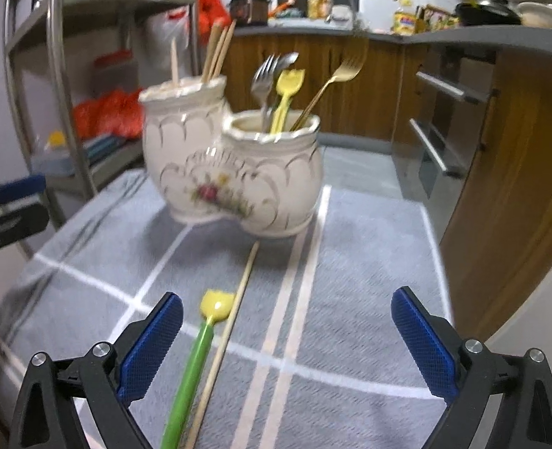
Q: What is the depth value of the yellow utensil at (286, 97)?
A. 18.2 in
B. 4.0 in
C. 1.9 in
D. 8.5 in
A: D. 8.5 in
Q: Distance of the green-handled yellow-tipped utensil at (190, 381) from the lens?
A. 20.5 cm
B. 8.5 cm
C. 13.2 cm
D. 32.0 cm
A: C. 13.2 cm
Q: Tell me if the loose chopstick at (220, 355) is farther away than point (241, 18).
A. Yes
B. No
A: B. No
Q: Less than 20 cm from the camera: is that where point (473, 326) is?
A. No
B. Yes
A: A. No
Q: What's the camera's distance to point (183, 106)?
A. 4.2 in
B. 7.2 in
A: B. 7.2 in
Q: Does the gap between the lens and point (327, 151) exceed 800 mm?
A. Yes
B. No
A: A. Yes
